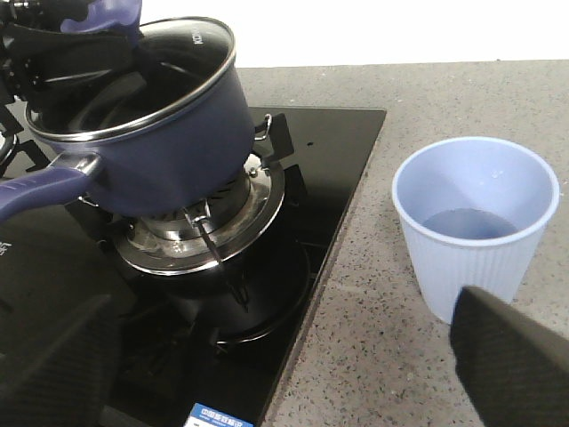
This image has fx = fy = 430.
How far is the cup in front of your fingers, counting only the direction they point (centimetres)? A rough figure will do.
17 cm.
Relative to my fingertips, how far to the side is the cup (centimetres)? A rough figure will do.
Right 13 cm.
